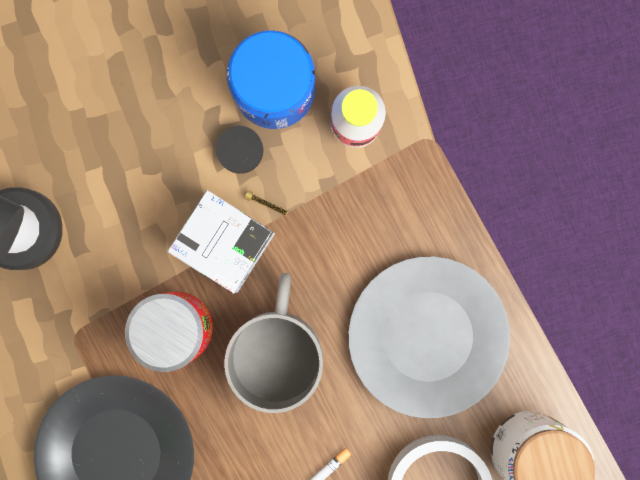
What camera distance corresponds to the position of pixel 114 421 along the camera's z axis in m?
1.352

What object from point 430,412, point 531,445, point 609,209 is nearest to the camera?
point 531,445

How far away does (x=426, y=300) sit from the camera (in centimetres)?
135.4

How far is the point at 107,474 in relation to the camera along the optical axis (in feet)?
4.431

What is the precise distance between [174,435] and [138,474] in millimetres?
51

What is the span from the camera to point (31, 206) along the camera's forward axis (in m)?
1.325

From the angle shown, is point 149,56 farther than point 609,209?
No

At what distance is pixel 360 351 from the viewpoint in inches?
52.85

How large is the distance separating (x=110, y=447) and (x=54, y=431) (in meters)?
0.053

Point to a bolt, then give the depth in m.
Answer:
(268, 204), 1.353 m

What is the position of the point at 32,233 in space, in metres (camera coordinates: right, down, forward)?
(-0.254, -0.006, 1.295)

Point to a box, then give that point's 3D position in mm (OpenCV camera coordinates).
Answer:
(221, 242), at (-86, 2, 1284)

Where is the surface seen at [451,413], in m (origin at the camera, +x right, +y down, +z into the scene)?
(0.120, 0.158, 1.339)

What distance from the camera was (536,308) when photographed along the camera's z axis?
7.087 ft

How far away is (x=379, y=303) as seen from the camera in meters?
1.347

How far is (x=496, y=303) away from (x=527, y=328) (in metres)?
0.042

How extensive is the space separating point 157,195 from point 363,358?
24.3 cm

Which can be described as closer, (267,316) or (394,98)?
(267,316)

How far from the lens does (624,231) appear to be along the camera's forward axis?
2162mm
